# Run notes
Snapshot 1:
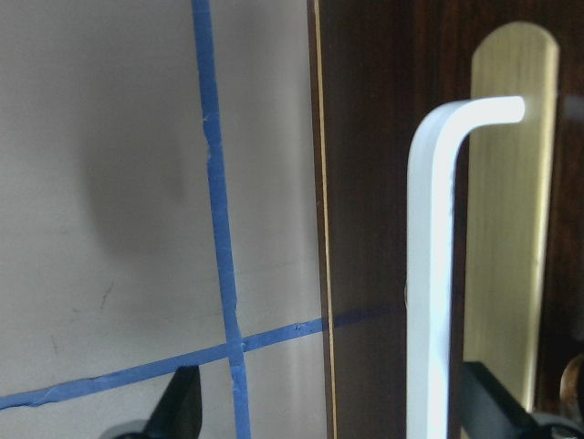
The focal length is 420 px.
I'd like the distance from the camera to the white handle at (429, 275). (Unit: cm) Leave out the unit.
12.5

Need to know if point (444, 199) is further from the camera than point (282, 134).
no

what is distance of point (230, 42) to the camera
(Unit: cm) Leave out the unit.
24.4

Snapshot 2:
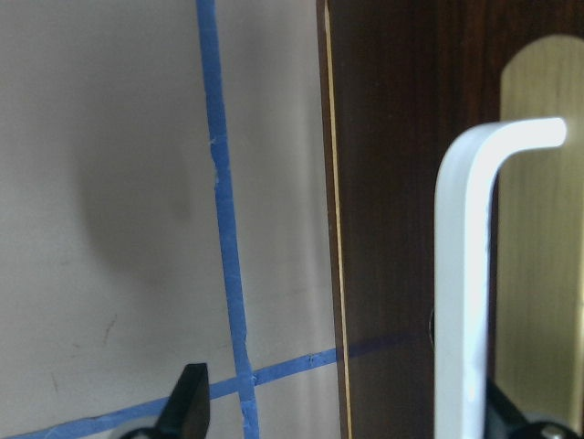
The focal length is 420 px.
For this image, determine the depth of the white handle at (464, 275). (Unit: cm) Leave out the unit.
10.9

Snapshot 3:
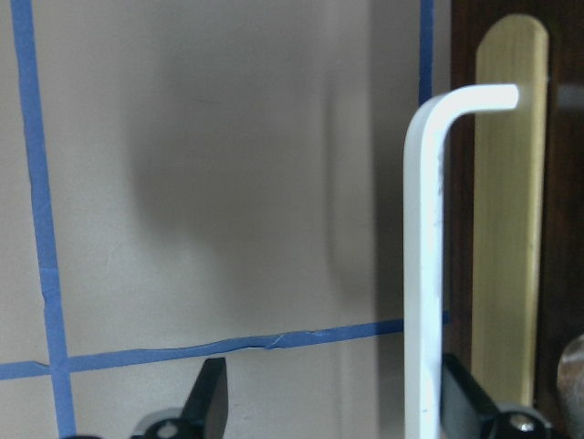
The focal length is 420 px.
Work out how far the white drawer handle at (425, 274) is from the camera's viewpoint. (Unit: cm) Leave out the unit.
12.3

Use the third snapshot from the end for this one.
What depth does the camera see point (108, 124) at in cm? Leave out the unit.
22.8

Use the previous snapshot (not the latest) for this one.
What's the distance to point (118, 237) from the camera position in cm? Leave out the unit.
22.5

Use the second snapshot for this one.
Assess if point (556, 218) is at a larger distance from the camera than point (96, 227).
no

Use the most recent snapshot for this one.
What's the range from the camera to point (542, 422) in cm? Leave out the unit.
10.4

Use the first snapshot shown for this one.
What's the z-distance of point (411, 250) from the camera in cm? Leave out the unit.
12.9

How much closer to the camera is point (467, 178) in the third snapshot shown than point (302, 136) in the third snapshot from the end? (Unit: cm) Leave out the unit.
11.4

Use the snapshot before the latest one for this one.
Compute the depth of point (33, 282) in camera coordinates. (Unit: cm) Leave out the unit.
21.3

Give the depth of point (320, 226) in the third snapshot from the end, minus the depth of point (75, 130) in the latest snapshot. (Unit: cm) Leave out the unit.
4.1

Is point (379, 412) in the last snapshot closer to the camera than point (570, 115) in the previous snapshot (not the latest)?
no

